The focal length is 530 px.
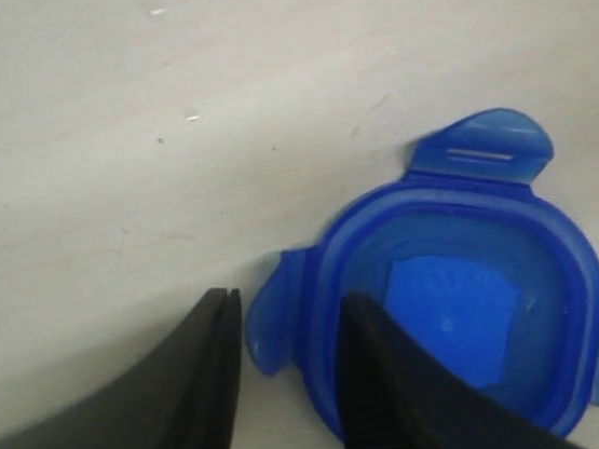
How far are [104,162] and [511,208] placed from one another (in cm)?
11.0

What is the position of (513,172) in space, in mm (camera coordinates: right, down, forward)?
(56, -14, 140)

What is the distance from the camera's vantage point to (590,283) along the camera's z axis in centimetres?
14.0

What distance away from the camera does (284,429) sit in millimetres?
155

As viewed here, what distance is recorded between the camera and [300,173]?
0.147 m

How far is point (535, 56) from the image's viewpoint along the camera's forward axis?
0.475 ft

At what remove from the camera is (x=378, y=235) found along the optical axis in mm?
140

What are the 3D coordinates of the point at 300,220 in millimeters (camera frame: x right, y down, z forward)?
(0, -1, 149)

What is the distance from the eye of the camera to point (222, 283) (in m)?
0.151

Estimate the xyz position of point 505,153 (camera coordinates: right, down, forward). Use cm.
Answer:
(5.3, -1.8, 13.7)

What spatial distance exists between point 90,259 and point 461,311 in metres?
0.103

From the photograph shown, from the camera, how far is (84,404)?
0.227 feet

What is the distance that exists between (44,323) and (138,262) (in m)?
0.032

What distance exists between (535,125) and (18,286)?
0.477 ft

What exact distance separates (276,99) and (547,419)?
0.363ft

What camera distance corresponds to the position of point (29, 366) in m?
0.153

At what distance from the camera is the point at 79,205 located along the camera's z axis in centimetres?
14.8

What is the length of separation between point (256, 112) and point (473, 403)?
0.097 m
